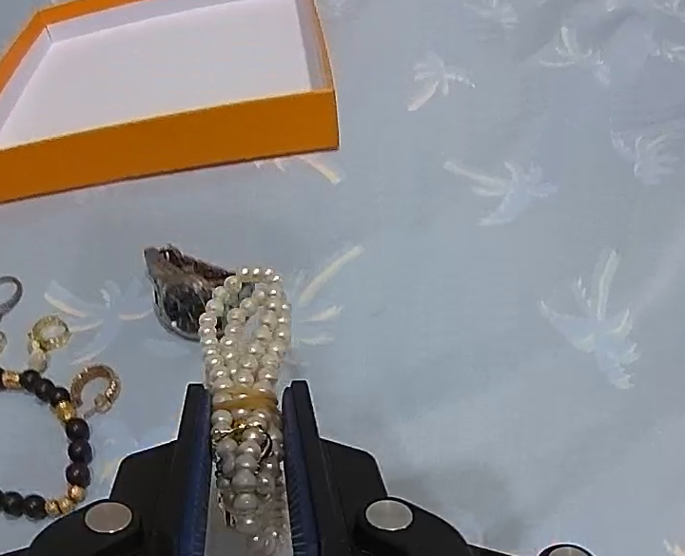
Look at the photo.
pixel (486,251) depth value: 21.8 centimeters
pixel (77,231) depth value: 24.4 centimeters
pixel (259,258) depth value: 22.5 centimeters
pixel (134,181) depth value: 26.4 centimeters
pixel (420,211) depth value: 23.5 centimeters
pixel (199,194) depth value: 25.4 centimeters
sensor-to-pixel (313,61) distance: 32.0 centimeters
